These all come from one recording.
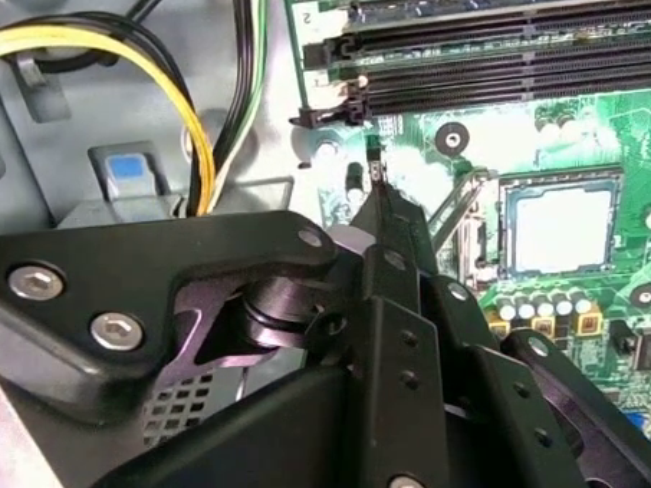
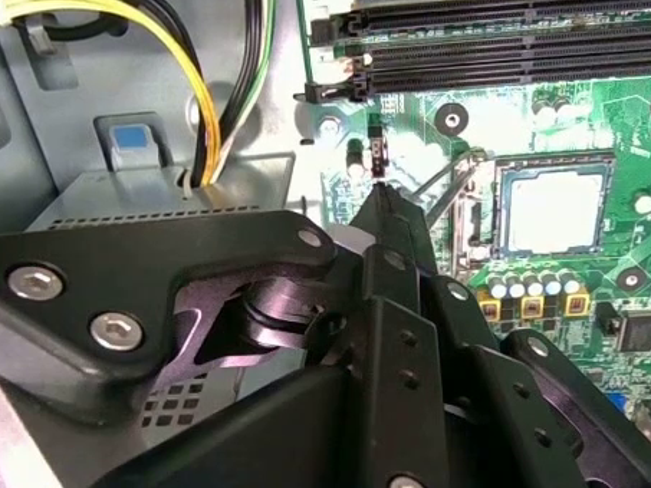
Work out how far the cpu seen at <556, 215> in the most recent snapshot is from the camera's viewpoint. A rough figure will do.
The cpu seen at <556, 215> in the most recent snapshot appears at a camera distance of 22 centimeters.
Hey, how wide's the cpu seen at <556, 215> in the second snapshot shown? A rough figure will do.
The cpu seen at <556, 215> in the second snapshot shown measures 4 centimeters across.
